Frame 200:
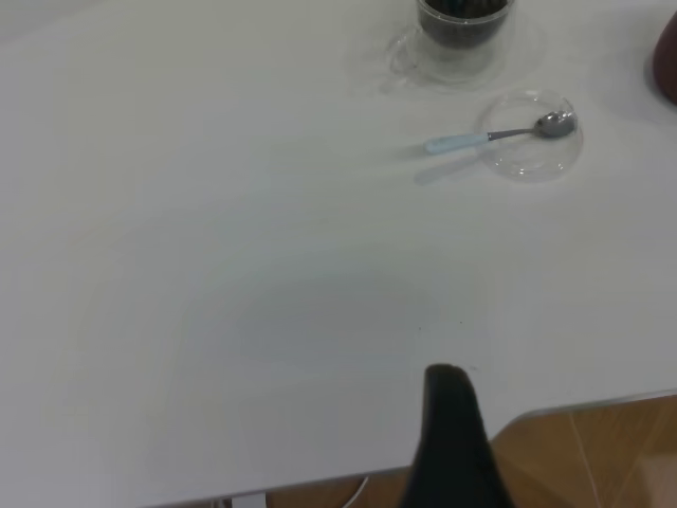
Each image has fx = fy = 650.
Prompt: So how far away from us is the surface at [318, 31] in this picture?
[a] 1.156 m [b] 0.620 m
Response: [b] 0.620 m

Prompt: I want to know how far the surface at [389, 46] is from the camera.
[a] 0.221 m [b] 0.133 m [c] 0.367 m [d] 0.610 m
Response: [d] 0.610 m

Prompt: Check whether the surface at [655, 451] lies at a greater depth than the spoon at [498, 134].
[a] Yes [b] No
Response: [a] Yes

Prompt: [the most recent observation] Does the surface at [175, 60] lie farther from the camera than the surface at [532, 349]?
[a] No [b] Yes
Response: [b] Yes

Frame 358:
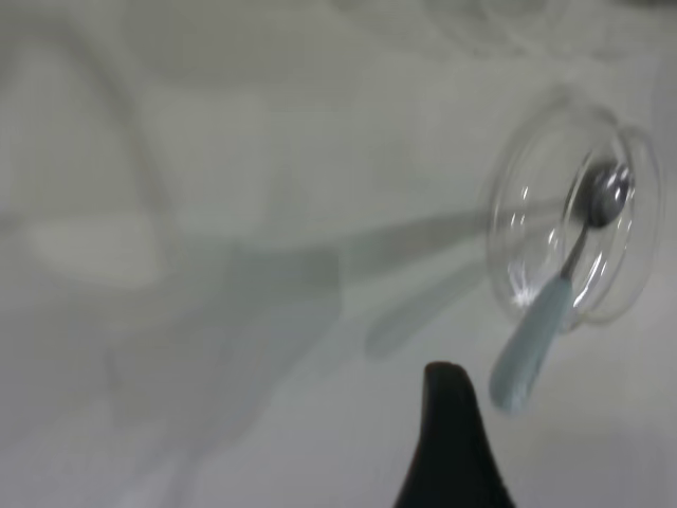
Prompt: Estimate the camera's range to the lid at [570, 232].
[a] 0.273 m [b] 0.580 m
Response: [a] 0.273 m

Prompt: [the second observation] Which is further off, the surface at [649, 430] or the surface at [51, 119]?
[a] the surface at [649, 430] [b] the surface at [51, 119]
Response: [a] the surface at [649, 430]

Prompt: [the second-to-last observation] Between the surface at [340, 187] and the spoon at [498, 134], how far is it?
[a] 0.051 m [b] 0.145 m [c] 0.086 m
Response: [b] 0.145 m

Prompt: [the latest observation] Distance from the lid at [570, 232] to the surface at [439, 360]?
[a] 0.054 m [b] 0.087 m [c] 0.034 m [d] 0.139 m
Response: [b] 0.087 m

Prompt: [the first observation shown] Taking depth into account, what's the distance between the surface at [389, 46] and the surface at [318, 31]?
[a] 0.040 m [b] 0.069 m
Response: [b] 0.069 m

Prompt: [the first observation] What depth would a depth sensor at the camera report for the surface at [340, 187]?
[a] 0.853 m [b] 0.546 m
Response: [b] 0.546 m

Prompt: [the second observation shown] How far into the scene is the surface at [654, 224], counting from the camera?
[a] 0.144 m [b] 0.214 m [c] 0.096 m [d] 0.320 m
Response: [d] 0.320 m

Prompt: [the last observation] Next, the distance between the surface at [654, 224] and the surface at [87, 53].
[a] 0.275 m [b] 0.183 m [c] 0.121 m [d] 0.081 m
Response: [a] 0.275 m

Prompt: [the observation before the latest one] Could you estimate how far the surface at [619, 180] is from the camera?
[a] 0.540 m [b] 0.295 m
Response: [a] 0.540 m

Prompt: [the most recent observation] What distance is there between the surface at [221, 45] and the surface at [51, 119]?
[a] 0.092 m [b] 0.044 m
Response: [b] 0.044 m

